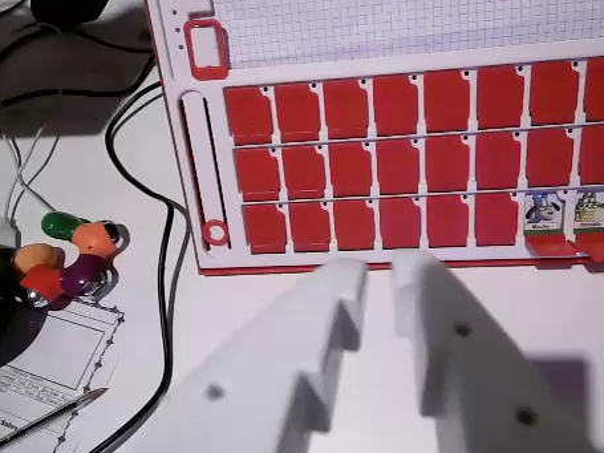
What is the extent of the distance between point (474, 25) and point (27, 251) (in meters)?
0.345

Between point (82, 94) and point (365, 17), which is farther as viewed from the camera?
point (82, 94)

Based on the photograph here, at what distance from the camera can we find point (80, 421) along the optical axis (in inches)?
12.55

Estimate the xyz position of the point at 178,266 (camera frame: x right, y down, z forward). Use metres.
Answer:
(-0.093, 0.030, 0.357)

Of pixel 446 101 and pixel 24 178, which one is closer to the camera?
pixel 446 101

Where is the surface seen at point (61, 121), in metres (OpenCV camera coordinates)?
(-0.220, -0.097, 0.444)

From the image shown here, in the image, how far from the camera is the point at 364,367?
29.8 cm

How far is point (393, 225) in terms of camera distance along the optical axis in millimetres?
305

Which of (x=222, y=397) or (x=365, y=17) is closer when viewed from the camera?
(x=222, y=397)

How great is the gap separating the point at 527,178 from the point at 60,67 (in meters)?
0.447

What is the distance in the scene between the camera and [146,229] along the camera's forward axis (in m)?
0.376

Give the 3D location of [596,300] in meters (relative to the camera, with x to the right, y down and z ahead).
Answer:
(0.191, 0.049, 0.286)

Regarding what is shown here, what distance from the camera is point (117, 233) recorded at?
1.216 ft

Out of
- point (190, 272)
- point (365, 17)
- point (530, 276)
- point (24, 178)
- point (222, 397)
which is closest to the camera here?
point (222, 397)

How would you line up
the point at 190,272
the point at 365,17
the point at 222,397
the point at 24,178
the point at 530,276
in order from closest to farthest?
the point at 222,397, the point at 365,17, the point at 530,276, the point at 190,272, the point at 24,178

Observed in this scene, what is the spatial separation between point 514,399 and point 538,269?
276 mm

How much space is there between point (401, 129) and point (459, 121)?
0.036 meters

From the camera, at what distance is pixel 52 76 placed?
47.3 centimetres

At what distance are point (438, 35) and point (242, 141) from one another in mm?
137

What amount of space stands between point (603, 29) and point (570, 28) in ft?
0.059

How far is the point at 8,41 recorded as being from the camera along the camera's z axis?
0.509 meters

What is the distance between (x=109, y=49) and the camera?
47.6cm

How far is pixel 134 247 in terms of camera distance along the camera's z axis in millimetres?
371
